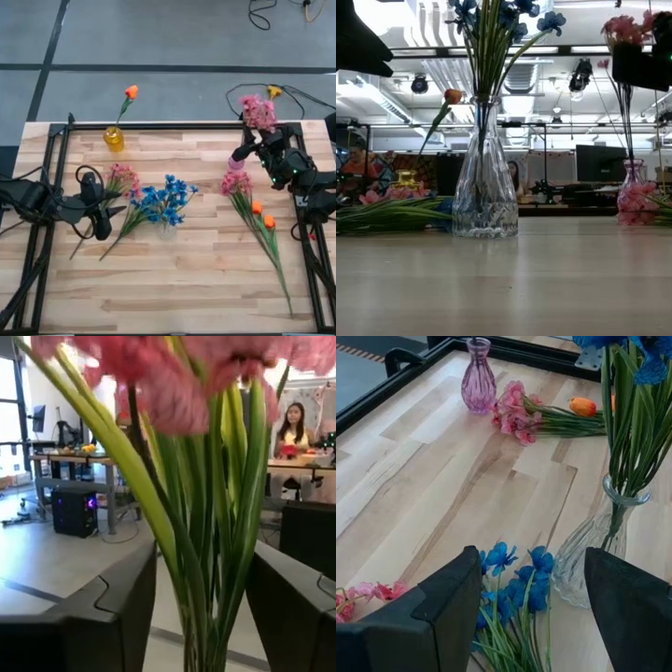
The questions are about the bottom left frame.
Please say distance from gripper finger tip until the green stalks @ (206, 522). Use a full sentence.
The straight-line distance between the gripper tips and the green stalks @ (206, 522) is 2.2 cm.
